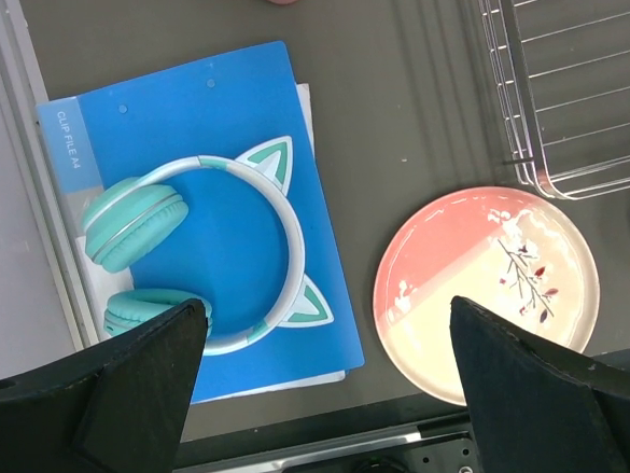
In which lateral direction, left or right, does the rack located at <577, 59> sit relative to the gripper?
Right

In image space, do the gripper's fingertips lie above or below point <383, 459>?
Above

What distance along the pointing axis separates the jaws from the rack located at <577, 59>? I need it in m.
0.298 m

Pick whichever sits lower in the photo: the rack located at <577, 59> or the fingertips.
The fingertips

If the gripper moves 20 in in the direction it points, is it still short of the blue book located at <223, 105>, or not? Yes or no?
No

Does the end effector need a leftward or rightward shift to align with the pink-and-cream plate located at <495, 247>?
Right

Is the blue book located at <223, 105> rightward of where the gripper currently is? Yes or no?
No

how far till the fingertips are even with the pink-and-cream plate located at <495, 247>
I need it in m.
0.177 m

